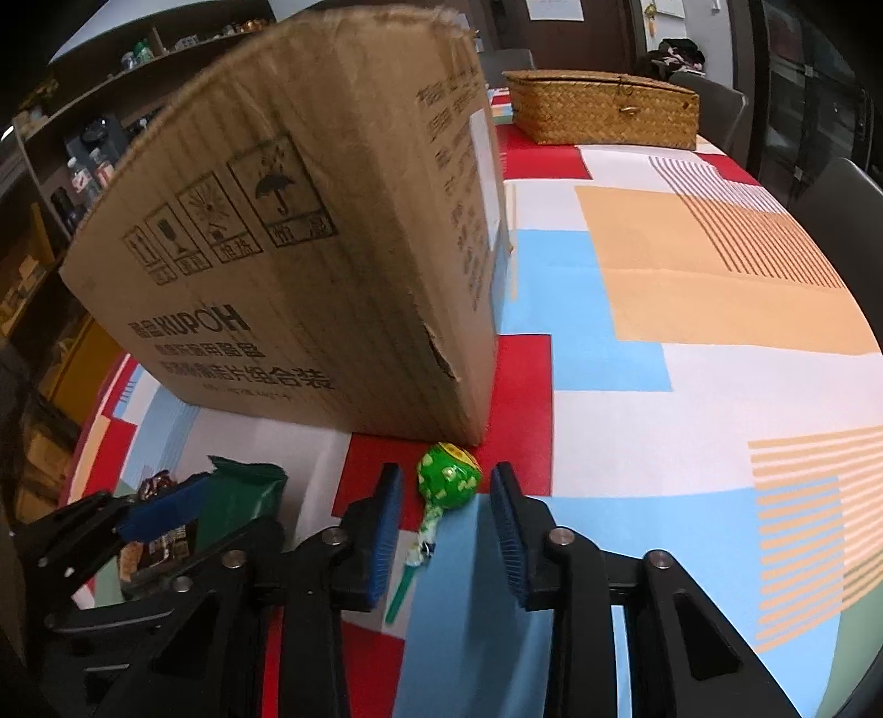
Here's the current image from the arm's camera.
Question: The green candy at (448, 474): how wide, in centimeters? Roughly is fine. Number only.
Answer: 2

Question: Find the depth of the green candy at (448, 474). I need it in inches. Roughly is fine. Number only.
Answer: 5

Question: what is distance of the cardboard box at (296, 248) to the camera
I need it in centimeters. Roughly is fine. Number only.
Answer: 6

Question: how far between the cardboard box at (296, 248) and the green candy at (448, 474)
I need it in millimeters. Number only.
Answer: 89

